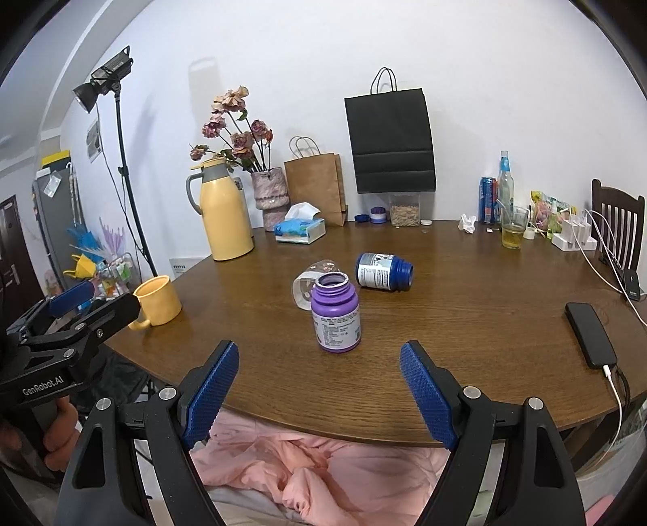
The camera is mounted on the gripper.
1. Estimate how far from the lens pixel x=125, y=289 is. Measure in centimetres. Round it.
It's about 152 centimetres away.
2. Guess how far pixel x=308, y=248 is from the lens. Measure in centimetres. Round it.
Pixel x=308, y=248 sits about 71 centimetres away.
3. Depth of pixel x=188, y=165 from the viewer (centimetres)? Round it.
The camera is 104 centimetres from pixel x=188, y=165.
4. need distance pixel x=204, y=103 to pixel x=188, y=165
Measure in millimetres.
approx 327 millimetres
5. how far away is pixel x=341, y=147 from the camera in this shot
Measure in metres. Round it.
Around 0.81 metres.
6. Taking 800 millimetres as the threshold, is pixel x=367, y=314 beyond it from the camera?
No.
